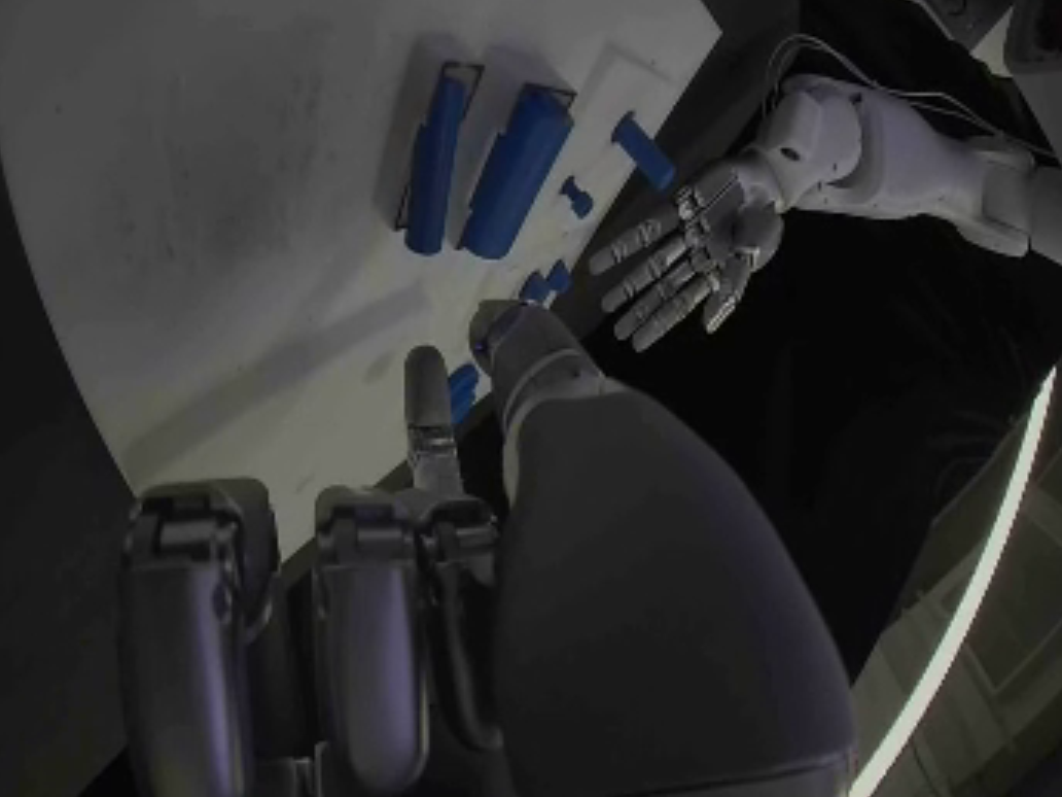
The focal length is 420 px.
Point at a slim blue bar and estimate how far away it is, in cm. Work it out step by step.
Position in the image: (520, 162)
Endpoints: (475, 250), (553, 96)
Span in the image = √((553 - 475)² + (250 - 96)²) = 173 px
Physical span ≈ 6.4 cm
Depth = focal length · physical span / span in the image = 420 · 6.4 / 173 = 15.5 cm
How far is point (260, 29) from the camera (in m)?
0.07
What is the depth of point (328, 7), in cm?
7.8
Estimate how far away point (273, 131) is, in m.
0.09
